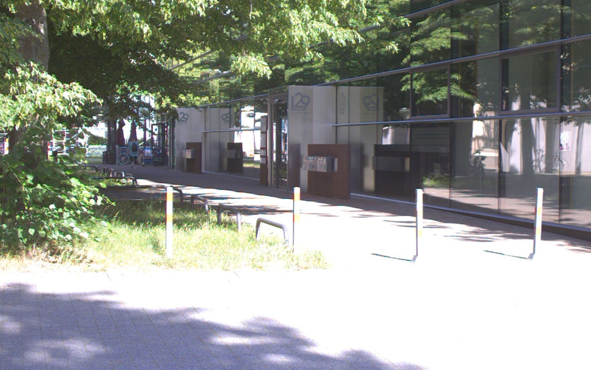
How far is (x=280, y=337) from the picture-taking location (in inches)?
435

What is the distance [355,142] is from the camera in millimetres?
33472

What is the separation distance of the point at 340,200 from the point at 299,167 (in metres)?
4.70

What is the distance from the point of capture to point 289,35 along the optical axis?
56.6 ft

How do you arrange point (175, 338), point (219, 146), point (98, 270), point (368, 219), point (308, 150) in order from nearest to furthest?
1. point (175, 338)
2. point (98, 270)
3. point (368, 219)
4. point (308, 150)
5. point (219, 146)

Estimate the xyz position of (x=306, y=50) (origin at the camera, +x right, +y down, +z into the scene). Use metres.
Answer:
(0.14, -1.75, 17.17)

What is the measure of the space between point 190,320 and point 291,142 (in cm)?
2350

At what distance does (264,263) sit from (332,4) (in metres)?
3.50

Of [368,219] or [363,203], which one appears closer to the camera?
[368,219]

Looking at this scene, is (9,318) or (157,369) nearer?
(157,369)

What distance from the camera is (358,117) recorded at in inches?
1317

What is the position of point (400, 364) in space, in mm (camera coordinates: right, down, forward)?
(804, 1356, 10031)

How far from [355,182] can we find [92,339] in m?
18.7

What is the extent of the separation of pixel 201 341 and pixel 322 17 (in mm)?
6975

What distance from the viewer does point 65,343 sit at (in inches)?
414

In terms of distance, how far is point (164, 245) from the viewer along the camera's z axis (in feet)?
52.7

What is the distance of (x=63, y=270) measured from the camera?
48.5 ft

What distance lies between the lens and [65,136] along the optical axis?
509 inches

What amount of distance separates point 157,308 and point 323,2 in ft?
18.9

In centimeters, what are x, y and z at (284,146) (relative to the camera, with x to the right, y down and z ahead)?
(-30, -104, 3554)

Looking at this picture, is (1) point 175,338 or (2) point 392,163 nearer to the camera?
(1) point 175,338

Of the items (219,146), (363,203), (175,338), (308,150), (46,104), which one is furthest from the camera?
(219,146)

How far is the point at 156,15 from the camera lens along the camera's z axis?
13.5 m
